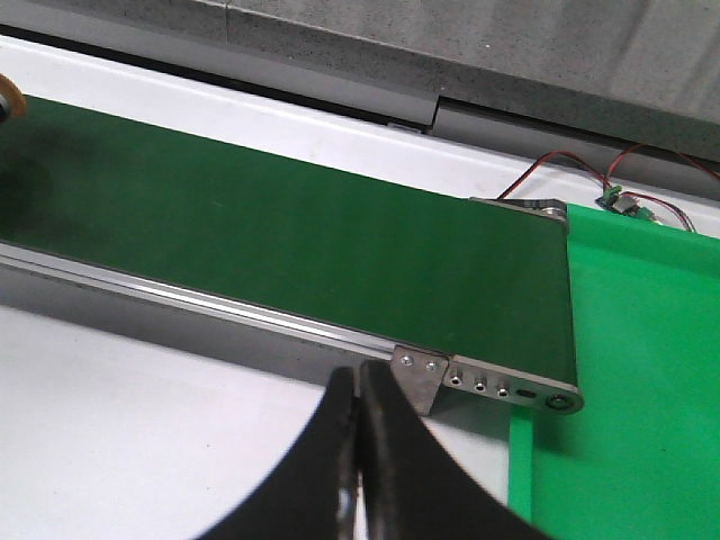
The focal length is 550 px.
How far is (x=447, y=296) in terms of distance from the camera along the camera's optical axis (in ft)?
1.18

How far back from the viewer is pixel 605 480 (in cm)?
35.7

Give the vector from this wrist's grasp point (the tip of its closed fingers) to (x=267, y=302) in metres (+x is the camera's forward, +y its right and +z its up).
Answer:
(0.224, -0.058, 0.004)

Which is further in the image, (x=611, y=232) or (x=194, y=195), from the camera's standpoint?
(x=611, y=232)

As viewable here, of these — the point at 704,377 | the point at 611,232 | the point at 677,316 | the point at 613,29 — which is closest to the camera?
the point at 704,377

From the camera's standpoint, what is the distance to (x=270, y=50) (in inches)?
22.13

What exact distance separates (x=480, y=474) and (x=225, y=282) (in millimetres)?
201

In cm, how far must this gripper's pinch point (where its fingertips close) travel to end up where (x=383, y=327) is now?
22.2

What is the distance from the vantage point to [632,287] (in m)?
0.48

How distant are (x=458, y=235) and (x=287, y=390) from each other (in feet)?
0.53

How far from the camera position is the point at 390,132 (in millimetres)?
597

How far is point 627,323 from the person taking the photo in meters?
0.45

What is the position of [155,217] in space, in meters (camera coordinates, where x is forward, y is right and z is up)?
(0.375, -0.135, 0.026)

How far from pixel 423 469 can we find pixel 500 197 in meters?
0.49

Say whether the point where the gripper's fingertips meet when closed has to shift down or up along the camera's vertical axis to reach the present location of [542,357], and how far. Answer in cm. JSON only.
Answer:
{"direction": "down", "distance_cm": 2.8}

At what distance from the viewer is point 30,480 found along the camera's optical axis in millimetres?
319

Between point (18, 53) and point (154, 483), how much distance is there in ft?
1.71

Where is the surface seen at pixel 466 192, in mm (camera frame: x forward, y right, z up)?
(543, 108, 63)

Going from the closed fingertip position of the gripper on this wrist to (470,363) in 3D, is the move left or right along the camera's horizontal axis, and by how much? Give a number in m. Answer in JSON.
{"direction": "right", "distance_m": 0.064}

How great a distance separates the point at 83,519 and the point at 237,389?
0.11 m

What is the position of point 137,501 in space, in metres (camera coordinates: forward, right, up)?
(0.319, -0.125, -0.139)

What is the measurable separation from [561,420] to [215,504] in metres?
0.23

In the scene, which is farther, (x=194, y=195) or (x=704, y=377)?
(x=704, y=377)

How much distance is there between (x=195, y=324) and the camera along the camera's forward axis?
386 mm

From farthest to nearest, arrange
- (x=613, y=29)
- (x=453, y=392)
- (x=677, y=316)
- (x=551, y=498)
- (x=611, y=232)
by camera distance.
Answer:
(x=613, y=29) → (x=611, y=232) → (x=677, y=316) → (x=453, y=392) → (x=551, y=498)

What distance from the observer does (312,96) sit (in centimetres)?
60.4

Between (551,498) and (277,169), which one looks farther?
(277,169)
